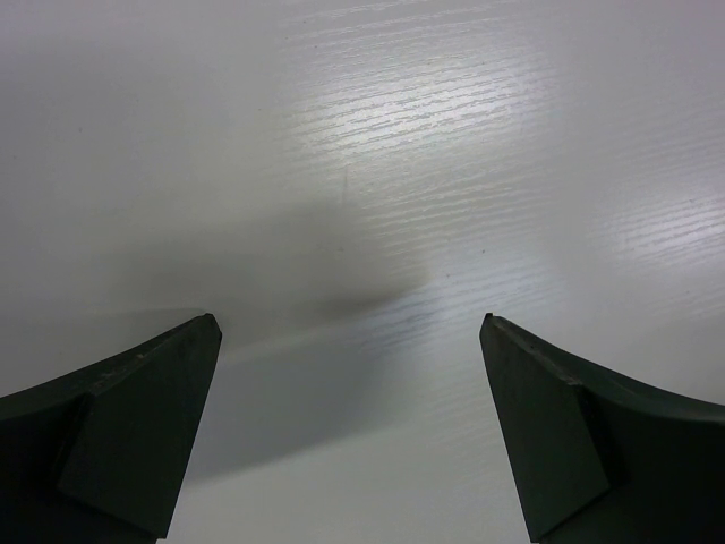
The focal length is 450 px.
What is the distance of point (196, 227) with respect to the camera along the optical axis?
0.141 m

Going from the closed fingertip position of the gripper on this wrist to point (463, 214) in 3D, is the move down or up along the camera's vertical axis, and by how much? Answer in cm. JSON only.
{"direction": "up", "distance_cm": 4.0}

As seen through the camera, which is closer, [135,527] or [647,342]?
[135,527]

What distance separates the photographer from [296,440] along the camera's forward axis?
17.3 centimetres

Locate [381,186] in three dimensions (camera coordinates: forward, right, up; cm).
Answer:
(15.4, 0.5, 3.0)

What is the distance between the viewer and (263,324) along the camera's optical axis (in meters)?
0.156

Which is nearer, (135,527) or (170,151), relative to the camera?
(135,527)

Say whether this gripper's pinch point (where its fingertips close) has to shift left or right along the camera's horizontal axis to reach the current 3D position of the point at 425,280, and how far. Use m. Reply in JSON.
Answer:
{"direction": "right", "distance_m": 0.029}

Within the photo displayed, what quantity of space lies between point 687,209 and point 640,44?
0.075 m

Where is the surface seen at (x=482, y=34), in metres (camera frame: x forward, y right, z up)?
(0.149, 0.039, 0.080)

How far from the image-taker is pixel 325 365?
0.168m

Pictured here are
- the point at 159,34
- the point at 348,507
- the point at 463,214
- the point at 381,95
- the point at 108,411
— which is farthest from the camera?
the point at 348,507

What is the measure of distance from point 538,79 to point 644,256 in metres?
0.095

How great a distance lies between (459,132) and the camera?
156 mm

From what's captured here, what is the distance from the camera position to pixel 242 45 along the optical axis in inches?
5.15

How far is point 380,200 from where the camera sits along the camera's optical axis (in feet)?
0.510

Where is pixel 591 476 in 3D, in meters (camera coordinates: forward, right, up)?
(0.078, 0.040, -0.036)

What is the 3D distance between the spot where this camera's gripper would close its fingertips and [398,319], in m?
0.028

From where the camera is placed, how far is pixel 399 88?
147 millimetres

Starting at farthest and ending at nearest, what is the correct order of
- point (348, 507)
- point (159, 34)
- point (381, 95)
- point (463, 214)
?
point (348, 507) → point (463, 214) → point (381, 95) → point (159, 34)

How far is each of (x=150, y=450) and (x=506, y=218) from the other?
0.460ft

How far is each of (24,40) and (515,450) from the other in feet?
0.559

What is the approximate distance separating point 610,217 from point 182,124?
0.547ft

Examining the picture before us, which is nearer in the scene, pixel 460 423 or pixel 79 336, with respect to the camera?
pixel 79 336

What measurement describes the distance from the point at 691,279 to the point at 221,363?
213mm

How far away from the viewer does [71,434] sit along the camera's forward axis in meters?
0.079

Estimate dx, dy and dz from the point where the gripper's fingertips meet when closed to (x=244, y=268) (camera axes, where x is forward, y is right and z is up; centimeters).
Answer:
(0.0, -3.5, 2.0)
